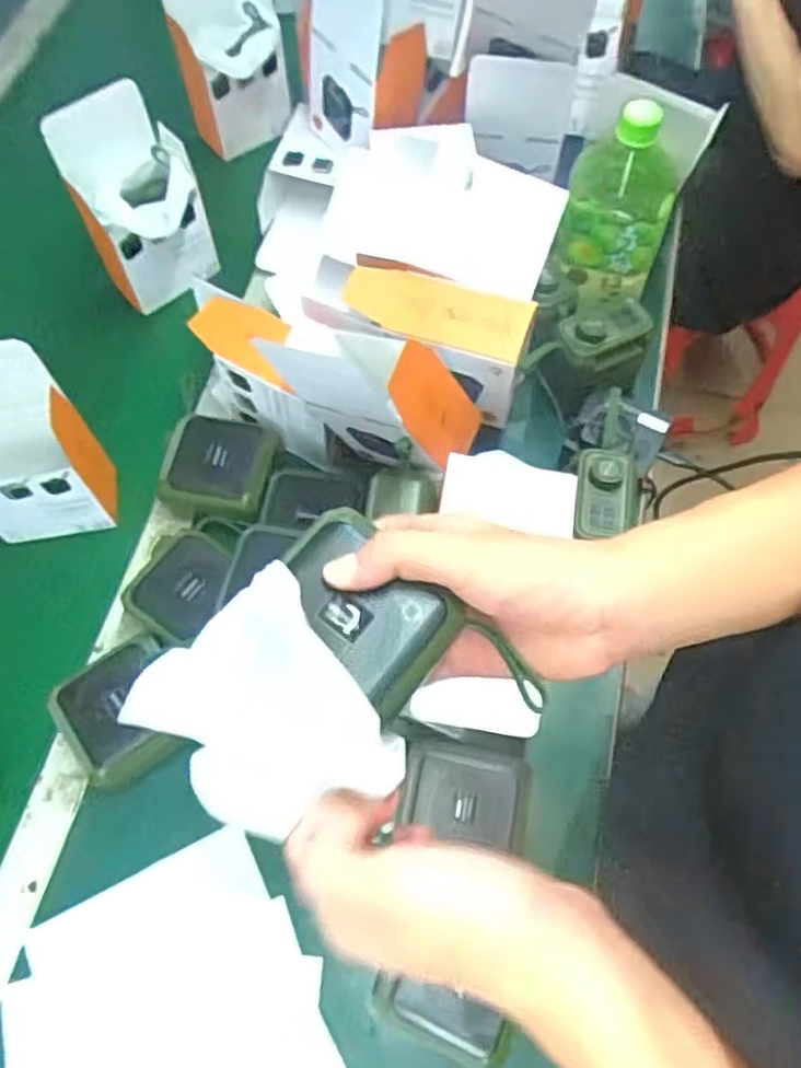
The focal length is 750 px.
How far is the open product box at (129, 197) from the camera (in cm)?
71.4
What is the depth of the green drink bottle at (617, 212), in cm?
64.2
